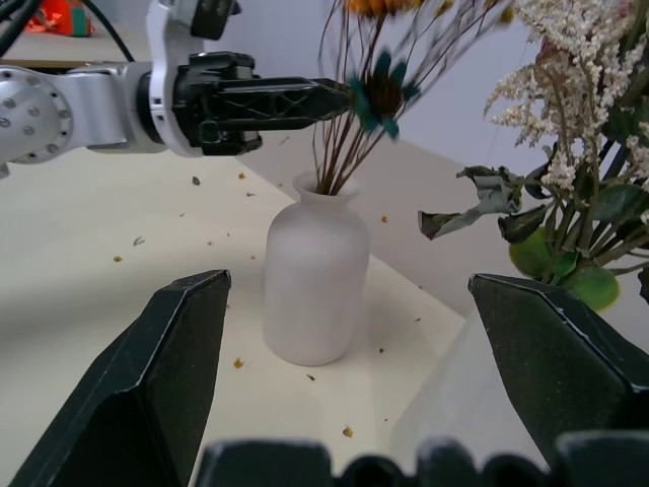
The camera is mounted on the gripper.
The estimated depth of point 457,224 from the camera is 7.0 inches.
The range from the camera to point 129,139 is 10.4 inches.
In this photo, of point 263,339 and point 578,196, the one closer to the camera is point 578,196.
